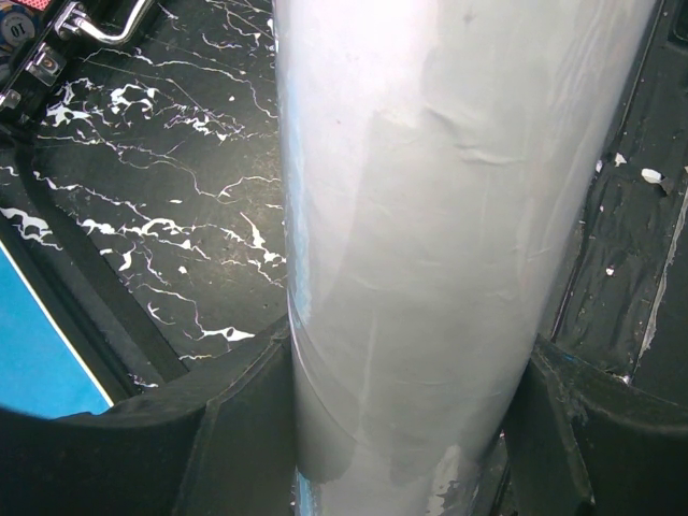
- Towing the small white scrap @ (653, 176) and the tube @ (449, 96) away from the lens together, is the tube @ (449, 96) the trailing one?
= yes
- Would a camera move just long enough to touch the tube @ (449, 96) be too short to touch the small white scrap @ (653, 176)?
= yes
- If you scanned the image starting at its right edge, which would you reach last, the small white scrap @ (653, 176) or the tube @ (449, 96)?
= the tube
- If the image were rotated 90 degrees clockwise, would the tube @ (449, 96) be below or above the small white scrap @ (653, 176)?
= above
